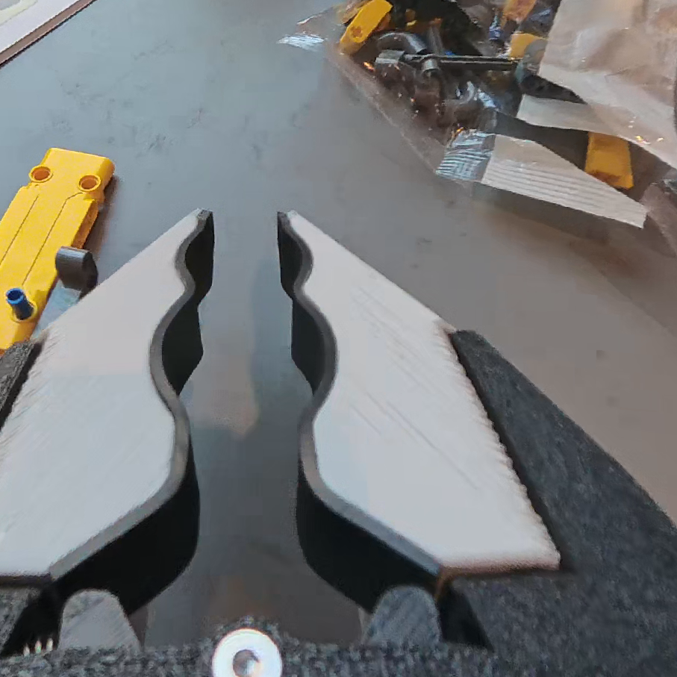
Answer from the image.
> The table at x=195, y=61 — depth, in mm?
208 millimetres
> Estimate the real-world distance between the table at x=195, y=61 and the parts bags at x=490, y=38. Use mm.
106 millimetres
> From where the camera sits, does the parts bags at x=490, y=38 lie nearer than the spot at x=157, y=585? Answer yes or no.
no
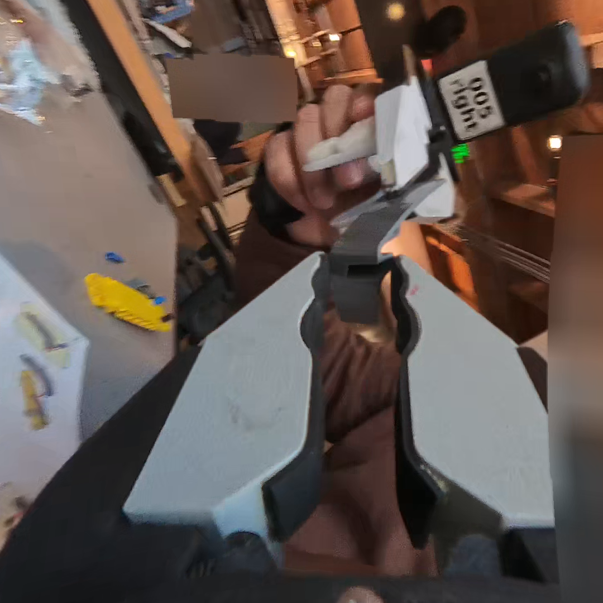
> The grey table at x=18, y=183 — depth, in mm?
283 millimetres
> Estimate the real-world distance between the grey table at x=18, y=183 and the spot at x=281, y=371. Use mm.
261 millimetres
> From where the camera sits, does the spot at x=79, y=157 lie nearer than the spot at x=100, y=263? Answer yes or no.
no
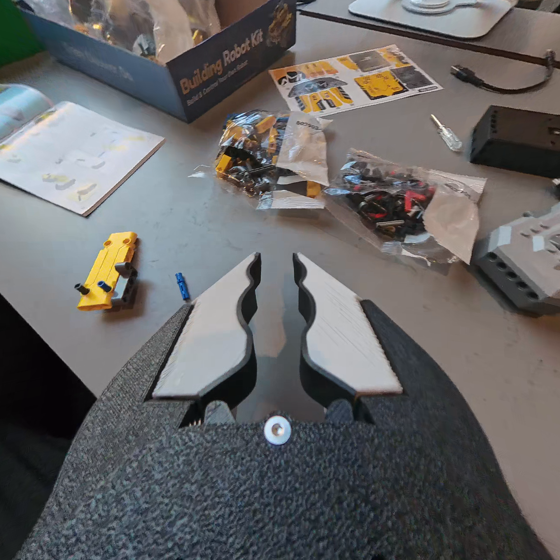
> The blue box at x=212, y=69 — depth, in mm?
271 millimetres
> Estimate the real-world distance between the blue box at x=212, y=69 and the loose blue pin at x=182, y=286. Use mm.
263 millimetres
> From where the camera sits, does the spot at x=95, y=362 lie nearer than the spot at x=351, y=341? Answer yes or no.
no
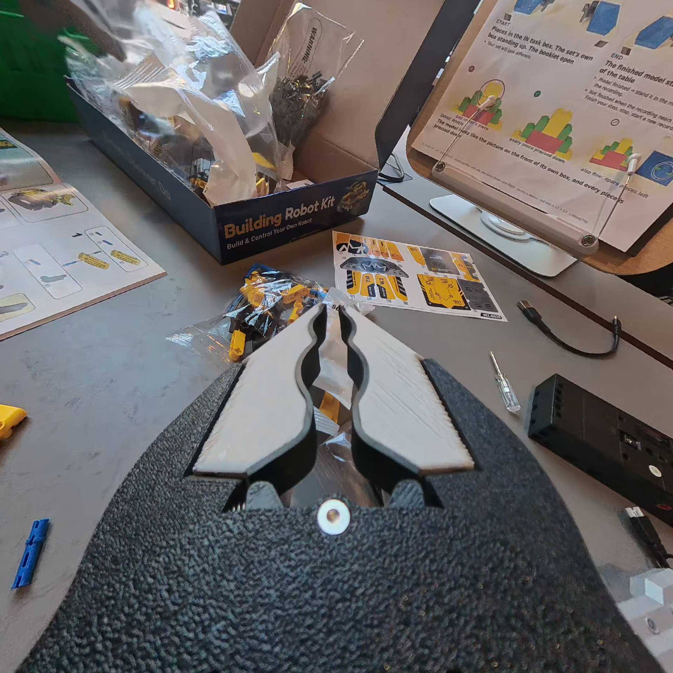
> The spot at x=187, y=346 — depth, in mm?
208 millimetres
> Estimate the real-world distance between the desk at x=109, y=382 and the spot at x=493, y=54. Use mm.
523 millimetres
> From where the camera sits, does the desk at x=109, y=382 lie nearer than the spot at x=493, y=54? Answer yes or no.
yes
